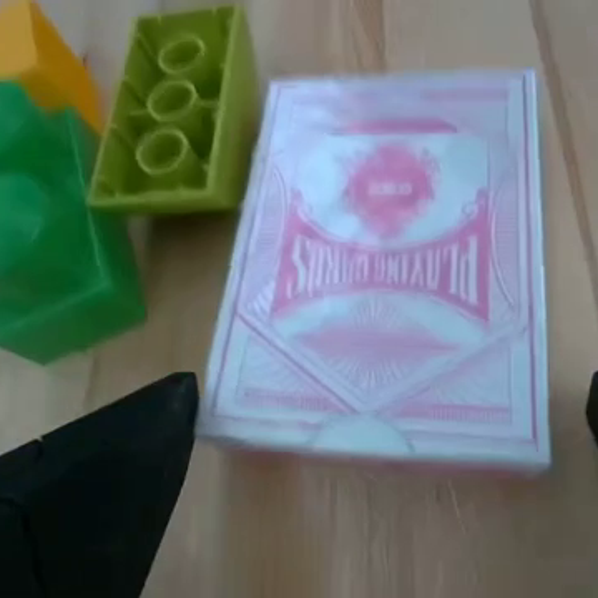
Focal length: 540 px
claw alignment to the pink-backed card pack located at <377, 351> = 0.2 in left, 0.4 in up
fingertip move to the green brick located at <35, 249> = 3.0 in left, 1.1 in up, 0.4 in forward
